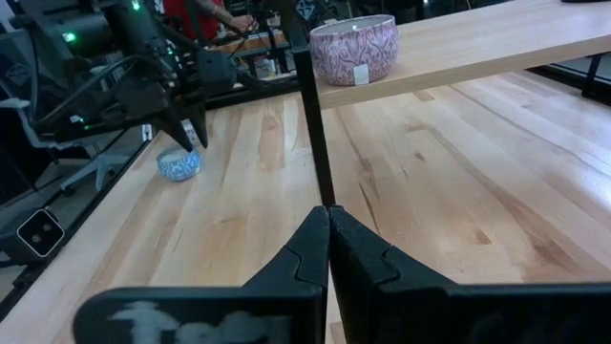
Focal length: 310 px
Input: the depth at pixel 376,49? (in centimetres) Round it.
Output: 20 centimetres
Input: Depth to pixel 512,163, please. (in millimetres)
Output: 344 millimetres
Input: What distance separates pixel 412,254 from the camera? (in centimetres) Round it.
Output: 27 centimetres
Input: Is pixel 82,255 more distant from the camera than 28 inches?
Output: no
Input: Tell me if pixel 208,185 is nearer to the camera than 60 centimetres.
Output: yes
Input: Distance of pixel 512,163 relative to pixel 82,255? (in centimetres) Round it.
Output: 50 centimetres
